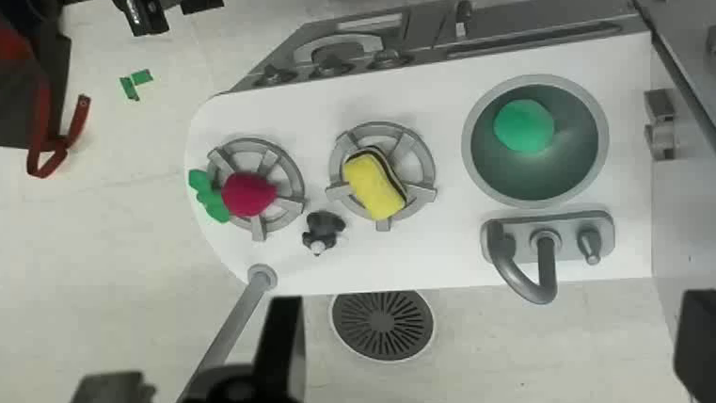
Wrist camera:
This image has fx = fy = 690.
Which would need a bigger patch of clear table to be put down, the sink bowl @ (533, 180) or the yellow toy sponge? Answer in JSON. Answer: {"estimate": "the sink bowl"}
Would you need to add to the sink bowl @ (533, 180)'s x-coordinate to reach the centre's x? Answer in JSON. Answer: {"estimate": "no"}
